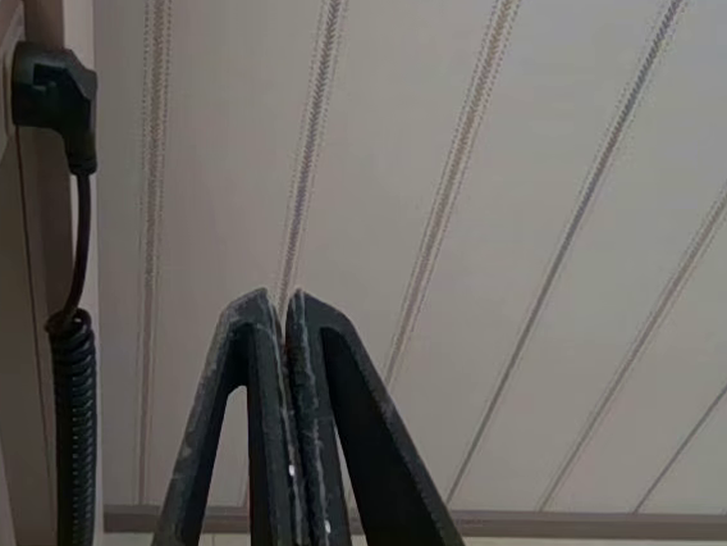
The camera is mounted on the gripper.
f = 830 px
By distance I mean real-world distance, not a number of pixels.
the spot at pixel (x=504, y=113) ↔ the spot at pixel (x=699, y=0) distance: 14 cm
the spot at pixel (x=723, y=412) → the spot at pixel (x=233, y=196) length: 61 cm
the spot at pixel (x=423, y=40) distance from viewpoint: 62 cm
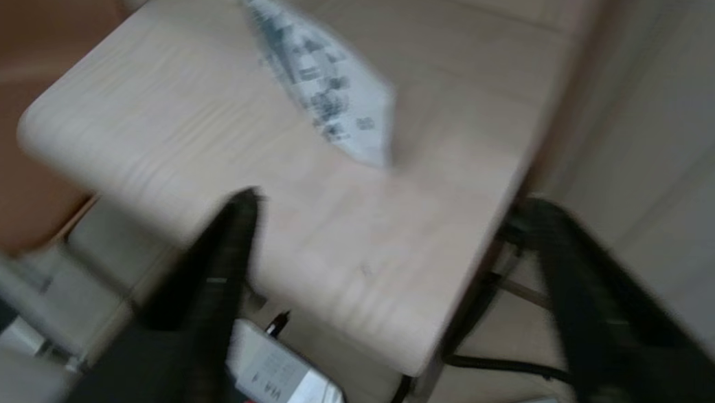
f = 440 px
the spot at pixel (x=711, y=299) ↔ the bag at (x=328, y=93) distance: 72 cm
the spot at pixel (x=516, y=333) → the spot at pixel (x=353, y=177) length: 88 cm
the bag at (x=328, y=93) distance from viewpoint: 37 cm
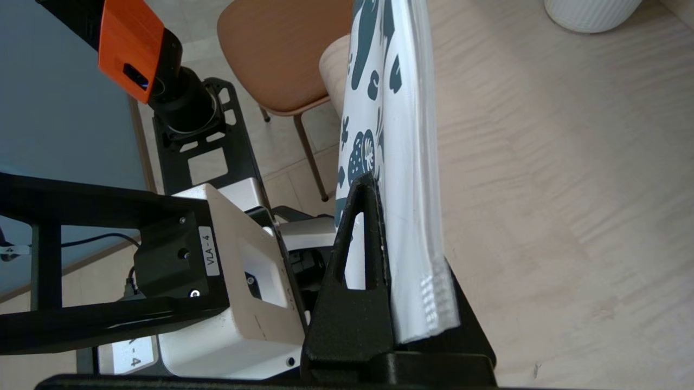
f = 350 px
the spot at pixel (x=333, y=157) ↔ the spot at pixel (x=595, y=25) distance: 98 cm
the spot at pixel (x=236, y=169) → the spot at pixel (x=111, y=51) length: 23 cm
the spot at pixel (x=111, y=51) distance from viewpoint: 42 cm
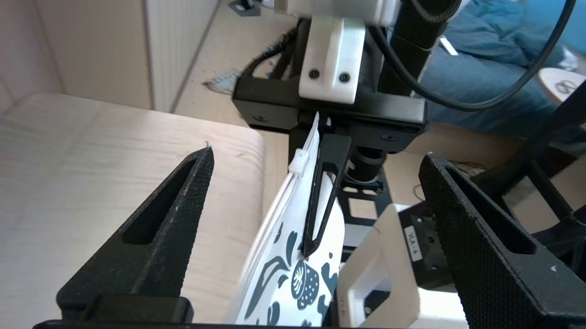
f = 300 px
the spot at pixel (x=447, y=89) ↔ the spot at pixel (x=86, y=87) distance: 149 cm
the spot at pixel (x=121, y=197) → the spot at pixel (x=446, y=316) length: 38 cm
the spot at pixel (x=391, y=305) distance from viewpoint: 32 cm
